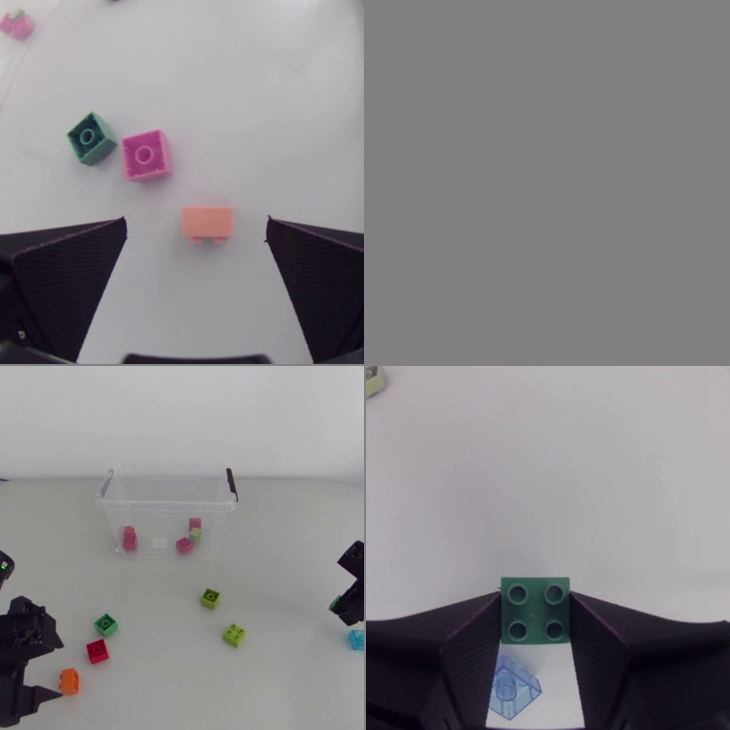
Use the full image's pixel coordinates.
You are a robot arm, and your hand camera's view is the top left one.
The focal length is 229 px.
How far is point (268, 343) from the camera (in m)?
0.14
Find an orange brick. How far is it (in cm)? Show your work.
Pixel: (208, 222)
Edge pixels: (181, 224), (233, 224)
Size in the image = 233 - 181 = 52 px
True size ≈ 3.2 cm
Depth = focal length * true size / size in the image = 229 * 3.2 / 52 = 14.1 cm
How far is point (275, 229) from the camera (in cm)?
9.6
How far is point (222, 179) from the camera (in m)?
0.17
